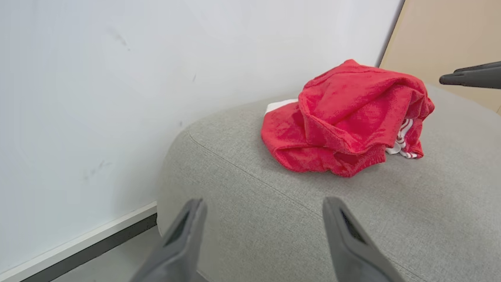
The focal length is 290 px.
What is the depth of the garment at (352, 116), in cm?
37.2
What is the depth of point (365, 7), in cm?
108.8
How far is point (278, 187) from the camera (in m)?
0.384
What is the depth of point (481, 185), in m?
0.430
